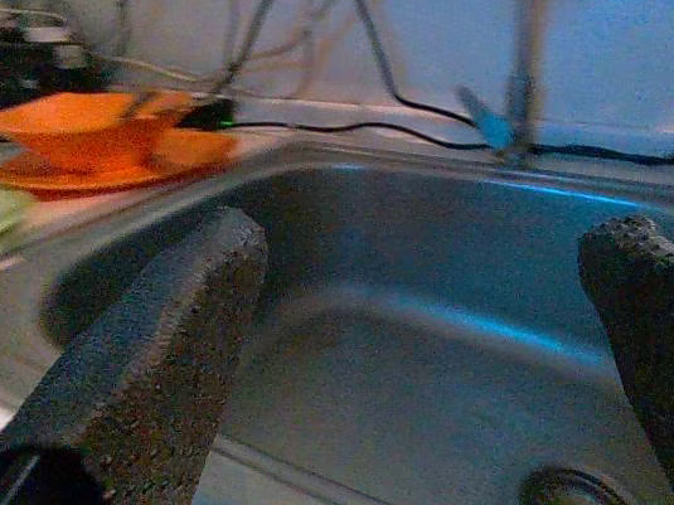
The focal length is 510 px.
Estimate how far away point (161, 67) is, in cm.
73.5
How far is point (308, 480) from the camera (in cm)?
17.2
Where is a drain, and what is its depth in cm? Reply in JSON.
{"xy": [553, 486], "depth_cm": 37.1}
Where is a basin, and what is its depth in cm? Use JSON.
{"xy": [427, 363], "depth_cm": 47.6}
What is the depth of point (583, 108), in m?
0.51
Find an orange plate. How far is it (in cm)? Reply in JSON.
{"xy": [184, 151], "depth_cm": 53.2}
